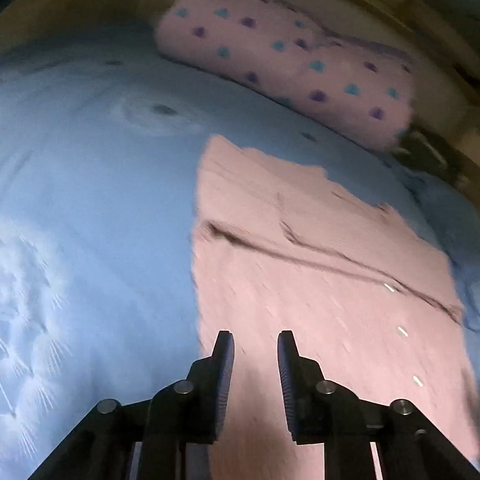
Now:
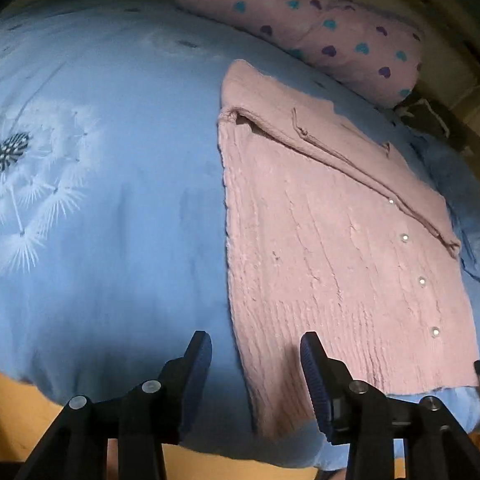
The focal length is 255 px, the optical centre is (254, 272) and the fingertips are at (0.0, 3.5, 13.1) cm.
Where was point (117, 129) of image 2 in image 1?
[82, 270]
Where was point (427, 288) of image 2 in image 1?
[423, 385]
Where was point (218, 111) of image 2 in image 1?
[192, 220]
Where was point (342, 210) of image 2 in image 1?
[331, 328]
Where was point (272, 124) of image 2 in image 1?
[253, 232]
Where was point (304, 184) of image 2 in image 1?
[289, 306]
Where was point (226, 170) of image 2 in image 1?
[200, 316]
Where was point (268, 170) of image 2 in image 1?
[247, 302]
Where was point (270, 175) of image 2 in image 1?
[249, 308]
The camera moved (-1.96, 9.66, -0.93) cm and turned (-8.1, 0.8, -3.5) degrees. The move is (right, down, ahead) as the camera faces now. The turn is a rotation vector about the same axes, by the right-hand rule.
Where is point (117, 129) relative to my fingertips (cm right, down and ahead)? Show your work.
Match in image 1: (82, 270)
Lens distortion: too large to triangulate
Depth ≈ 17.5 cm
Right of the camera ≈ -12.2 cm
Down from the camera ≈ -12.6 cm
Offset = (right, down, depth) − fingertips = (-12.2, -12.6, 17.5) − (0.0, 3.5, 13.1) = (-12.2, -16.1, 4.4) cm
Between the fingers? no
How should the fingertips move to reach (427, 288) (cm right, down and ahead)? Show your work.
Match in image 1: (423, 385)
Lens distortion: too large to triangulate
Depth ≈ 26.1 cm
Right of the camera ≈ 21.1 cm
Down from the camera ≈ 2.0 cm
Offset = (right, down, depth) − fingertips = (21.1, 2.0, 26.1) − (0.0, 3.5, 13.1) = (21.1, -1.5, 13.0) cm
Between the fingers? no
